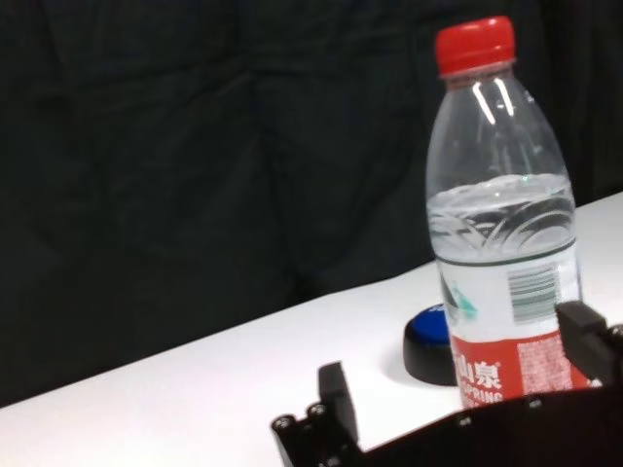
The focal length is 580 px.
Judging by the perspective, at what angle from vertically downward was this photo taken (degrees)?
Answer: 78
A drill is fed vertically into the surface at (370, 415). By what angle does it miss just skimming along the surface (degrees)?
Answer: 90
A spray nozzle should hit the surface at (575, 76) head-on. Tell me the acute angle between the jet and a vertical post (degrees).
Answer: 87
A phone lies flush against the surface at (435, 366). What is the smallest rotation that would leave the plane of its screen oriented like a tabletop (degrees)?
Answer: 77
